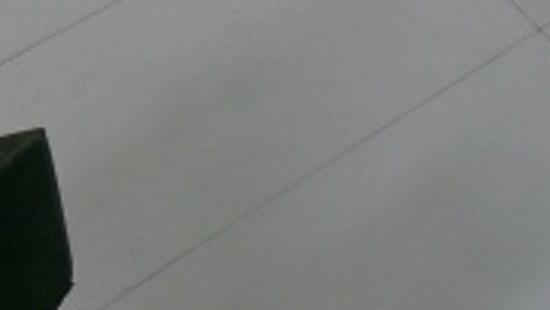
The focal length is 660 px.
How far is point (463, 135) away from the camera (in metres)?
0.200

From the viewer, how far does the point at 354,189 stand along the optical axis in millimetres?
196

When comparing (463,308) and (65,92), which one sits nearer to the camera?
(463,308)

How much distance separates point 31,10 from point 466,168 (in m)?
0.157

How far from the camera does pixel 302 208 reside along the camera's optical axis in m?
0.195

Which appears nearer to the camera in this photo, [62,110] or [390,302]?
[390,302]

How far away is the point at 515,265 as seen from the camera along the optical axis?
7.05 inches

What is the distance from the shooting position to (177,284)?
0.189m

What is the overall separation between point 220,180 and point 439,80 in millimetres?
76

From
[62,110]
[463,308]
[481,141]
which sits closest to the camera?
[463,308]

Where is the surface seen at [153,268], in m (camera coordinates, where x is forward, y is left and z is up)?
(0.192, 0.034, -0.033)

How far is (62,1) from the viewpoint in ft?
0.791

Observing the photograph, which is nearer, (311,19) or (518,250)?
(518,250)

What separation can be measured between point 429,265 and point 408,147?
0.125 feet

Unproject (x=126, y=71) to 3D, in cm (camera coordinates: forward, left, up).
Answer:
(22.5, 4.8, 2.7)

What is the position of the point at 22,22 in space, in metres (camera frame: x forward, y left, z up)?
(0.239, 0.085, 0.044)

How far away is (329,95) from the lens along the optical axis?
21.2 centimetres

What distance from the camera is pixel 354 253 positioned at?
187 millimetres

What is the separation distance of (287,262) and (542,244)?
7.3cm

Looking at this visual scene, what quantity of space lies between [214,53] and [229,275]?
77 mm

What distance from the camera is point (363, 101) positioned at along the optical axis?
8.24 inches

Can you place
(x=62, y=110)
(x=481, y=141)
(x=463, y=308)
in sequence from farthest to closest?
(x=62, y=110)
(x=481, y=141)
(x=463, y=308)

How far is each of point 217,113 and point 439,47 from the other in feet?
0.246
